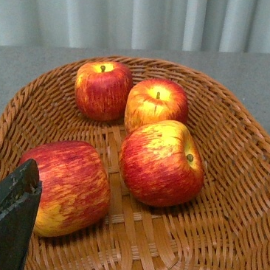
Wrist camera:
[request] Tell me the along-axis distance from the gripper's tips to the wicker basket at x=242, y=110. Roughly is fine.
[reply] 17 centimeters
[request] Where's the wicker basket at x=242, y=110 relative to the claw, left or right?
[reply] right
